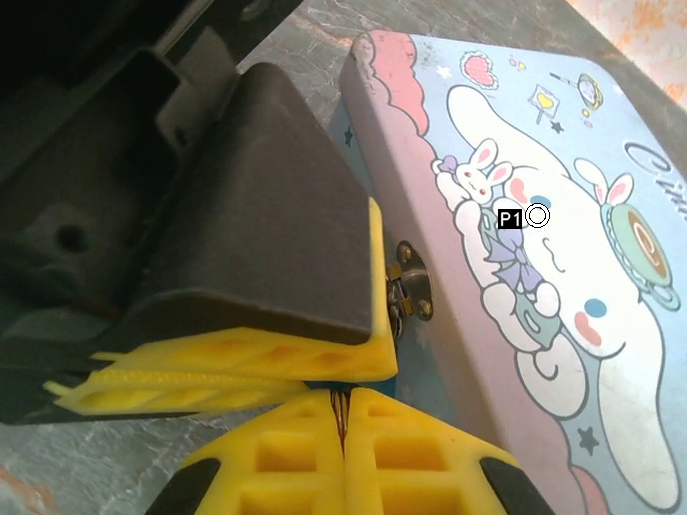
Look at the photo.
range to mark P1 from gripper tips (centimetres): 8.0
